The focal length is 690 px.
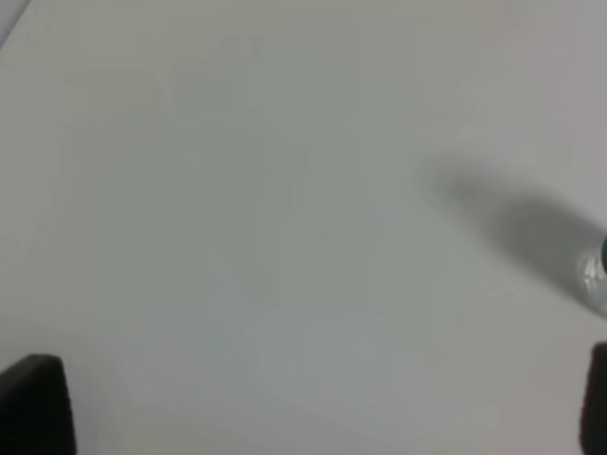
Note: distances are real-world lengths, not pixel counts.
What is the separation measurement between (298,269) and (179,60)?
0.214m

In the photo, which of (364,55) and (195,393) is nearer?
(195,393)

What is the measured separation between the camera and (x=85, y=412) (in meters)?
0.343

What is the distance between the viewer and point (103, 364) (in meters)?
0.361

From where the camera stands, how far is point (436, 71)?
1.762 ft

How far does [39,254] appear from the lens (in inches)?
15.91

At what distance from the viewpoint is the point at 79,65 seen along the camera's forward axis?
1.698 feet

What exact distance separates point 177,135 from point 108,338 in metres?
0.162

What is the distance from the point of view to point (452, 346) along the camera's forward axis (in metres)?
0.381

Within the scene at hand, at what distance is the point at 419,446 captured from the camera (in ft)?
1.128

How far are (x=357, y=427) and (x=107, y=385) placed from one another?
129mm

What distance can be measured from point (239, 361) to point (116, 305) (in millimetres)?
78

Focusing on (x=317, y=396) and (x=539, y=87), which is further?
(x=539, y=87)

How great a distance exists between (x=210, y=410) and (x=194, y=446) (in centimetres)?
2.0

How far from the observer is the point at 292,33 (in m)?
0.558

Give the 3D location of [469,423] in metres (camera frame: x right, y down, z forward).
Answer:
(0.083, 0.099, 0.353)

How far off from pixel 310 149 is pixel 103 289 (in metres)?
0.169

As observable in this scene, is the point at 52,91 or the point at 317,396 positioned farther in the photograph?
the point at 52,91

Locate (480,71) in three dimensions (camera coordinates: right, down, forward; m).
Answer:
(0.135, -0.120, 0.541)

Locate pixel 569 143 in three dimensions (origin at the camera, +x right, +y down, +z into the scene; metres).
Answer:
(0.185, -0.058, 0.493)

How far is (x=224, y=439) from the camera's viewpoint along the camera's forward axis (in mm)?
339
